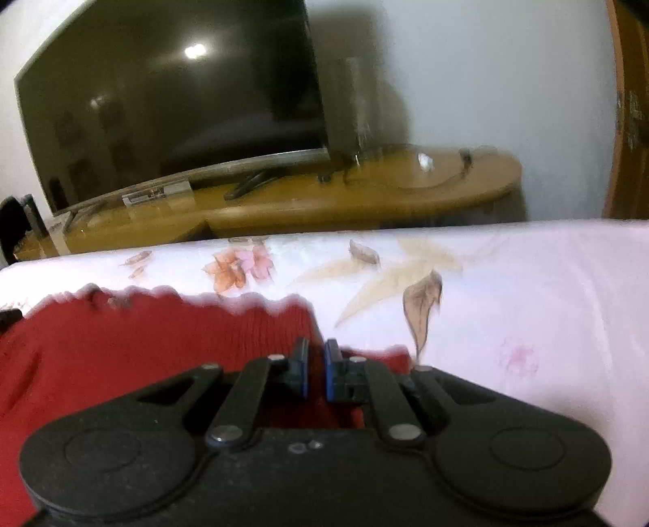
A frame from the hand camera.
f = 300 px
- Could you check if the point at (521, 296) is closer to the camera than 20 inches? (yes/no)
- yes
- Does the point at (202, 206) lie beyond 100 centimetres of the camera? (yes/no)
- no
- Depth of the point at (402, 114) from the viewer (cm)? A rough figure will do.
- It's roughly 80 centimetres from the lens.
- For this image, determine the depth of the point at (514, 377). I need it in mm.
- Approximately 128 millimetres.
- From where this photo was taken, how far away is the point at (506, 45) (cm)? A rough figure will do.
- Around 58 centimetres.
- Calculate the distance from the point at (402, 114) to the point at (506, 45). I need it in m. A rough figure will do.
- Around 0.44 metres, point to point.
